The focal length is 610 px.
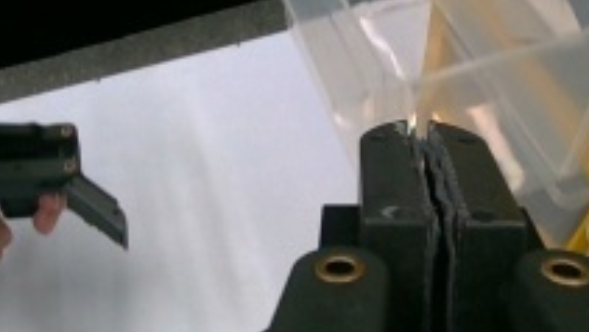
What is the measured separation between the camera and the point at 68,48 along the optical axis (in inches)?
51.86

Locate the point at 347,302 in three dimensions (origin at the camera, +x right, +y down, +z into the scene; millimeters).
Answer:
(6, 14, 66)

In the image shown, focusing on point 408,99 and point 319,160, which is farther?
point 319,160

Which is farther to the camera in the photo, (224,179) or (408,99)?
(224,179)

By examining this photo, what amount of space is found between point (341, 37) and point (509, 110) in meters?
0.048

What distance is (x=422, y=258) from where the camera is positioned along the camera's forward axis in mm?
76

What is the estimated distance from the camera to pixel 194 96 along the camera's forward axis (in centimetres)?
52.7

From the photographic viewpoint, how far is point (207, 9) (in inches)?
52.56

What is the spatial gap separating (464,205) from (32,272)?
0.428 metres

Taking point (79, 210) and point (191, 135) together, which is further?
point (191, 135)

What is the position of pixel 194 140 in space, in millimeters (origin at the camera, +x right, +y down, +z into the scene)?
(-80, -21, 502)

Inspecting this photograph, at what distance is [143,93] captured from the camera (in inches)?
20.91

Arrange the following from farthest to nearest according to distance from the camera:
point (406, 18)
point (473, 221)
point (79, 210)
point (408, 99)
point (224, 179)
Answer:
point (224, 179)
point (79, 210)
point (406, 18)
point (408, 99)
point (473, 221)

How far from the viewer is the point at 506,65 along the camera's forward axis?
0.450ft

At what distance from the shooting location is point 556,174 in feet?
0.659

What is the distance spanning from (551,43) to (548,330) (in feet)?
0.313

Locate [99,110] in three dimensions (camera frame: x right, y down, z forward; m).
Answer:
(-0.162, -0.048, 0.525)

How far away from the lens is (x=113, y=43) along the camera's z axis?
4.515 ft

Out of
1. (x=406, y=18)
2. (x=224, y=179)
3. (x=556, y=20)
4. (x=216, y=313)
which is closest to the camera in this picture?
(x=556, y=20)

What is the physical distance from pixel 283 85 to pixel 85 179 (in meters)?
0.243

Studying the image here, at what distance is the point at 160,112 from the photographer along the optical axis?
0.519 meters

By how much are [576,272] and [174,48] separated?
136.9 cm

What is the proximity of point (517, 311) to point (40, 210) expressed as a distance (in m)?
0.319
